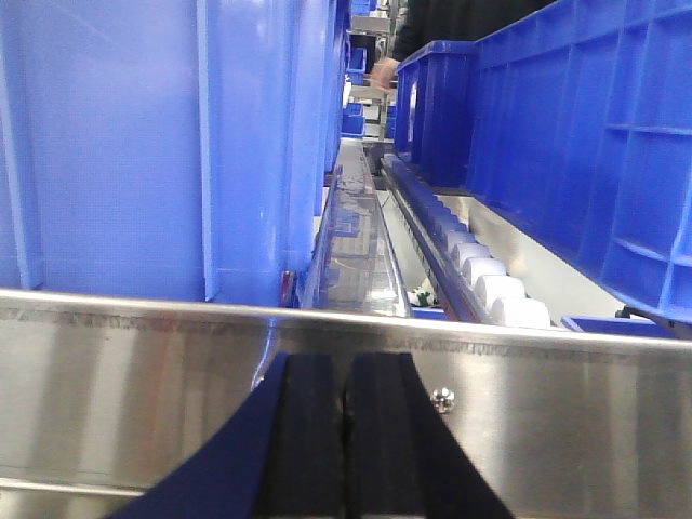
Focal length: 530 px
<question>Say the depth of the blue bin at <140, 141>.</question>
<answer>20.0 centimetres</answer>
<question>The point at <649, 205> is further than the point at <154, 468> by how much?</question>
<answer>5.2 centimetres</answer>
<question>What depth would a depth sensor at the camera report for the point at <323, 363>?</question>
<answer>10.2 centimetres</answer>
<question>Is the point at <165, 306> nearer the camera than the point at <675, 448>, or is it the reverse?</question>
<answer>the point at <165, 306></answer>
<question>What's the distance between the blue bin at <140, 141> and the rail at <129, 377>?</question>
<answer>8.5 centimetres</answer>
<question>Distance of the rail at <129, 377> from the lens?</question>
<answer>17.5 centimetres</answer>
